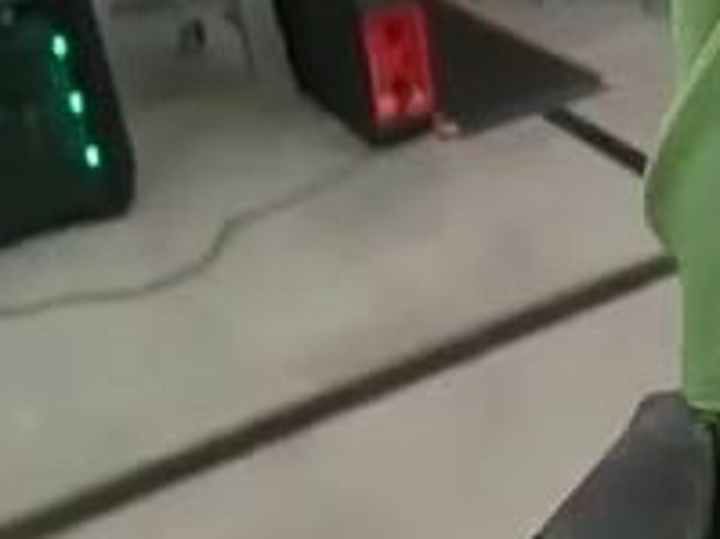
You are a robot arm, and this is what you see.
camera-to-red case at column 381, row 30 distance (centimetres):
249
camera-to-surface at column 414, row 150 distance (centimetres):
260
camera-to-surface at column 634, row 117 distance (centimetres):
259
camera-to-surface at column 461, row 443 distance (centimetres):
175
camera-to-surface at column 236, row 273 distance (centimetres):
227
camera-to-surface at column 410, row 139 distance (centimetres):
265
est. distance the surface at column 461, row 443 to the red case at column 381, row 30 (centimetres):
106
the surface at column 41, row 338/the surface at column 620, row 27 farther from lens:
surface at column 620, row 27
